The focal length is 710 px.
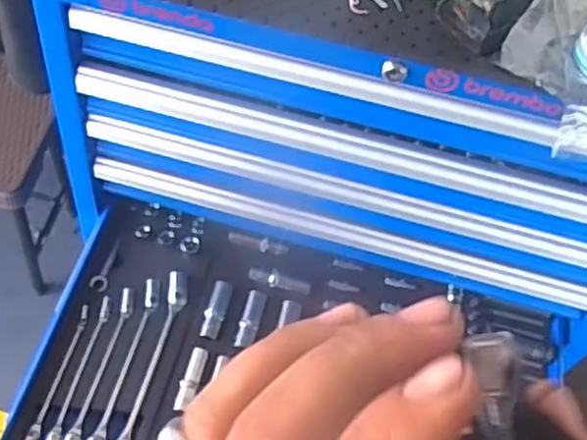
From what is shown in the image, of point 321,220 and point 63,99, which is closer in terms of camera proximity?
point 63,99

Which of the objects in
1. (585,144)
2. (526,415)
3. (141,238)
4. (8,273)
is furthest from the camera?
(8,273)

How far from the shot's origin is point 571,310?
88.6 cm

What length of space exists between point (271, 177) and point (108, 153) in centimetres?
19.6

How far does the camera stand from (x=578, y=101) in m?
0.592

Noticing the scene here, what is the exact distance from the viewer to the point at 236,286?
89.7cm

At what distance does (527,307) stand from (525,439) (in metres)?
0.779

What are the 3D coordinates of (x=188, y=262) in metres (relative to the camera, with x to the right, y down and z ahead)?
(-0.135, 0.055, 0.903)

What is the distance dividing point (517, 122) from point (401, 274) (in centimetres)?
35.9

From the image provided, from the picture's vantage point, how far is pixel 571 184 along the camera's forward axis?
73.2cm

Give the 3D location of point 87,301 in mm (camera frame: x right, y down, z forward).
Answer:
(-253, 99, 853)

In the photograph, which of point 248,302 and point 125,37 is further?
point 248,302

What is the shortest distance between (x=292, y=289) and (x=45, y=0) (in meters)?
0.455

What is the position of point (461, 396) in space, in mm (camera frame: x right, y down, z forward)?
(32, 34, 141)

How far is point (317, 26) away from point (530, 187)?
0.963 ft

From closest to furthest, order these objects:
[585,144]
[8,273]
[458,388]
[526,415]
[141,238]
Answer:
1. [458,388]
2. [526,415]
3. [585,144]
4. [141,238]
5. [8,273]

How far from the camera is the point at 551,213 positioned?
761 mm

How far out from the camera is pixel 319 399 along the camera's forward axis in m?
0.154

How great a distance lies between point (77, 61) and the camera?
69.3cm

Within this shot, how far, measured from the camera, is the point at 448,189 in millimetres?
796

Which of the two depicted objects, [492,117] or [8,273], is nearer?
[492,117]

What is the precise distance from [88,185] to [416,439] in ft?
2.520

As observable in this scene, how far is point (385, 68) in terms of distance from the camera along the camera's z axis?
24.09 inches
